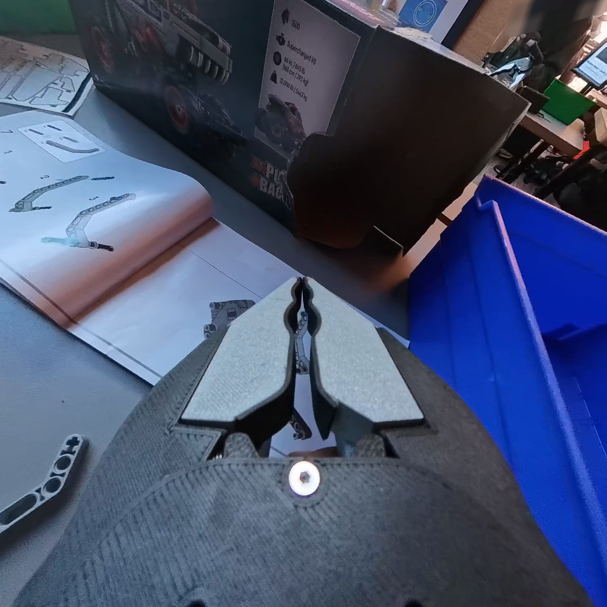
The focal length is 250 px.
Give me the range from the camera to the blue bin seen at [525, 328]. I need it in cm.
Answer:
around 10.9 centimetres
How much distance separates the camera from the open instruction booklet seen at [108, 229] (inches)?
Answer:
around 6.1 inches
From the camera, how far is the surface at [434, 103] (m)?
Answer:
around 0.162 metres
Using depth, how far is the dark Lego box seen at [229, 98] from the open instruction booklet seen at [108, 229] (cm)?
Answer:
around 12.8 centimetres
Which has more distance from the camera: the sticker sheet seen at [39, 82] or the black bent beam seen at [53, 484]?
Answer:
the sticker sheet
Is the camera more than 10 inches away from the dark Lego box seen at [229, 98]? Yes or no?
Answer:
no
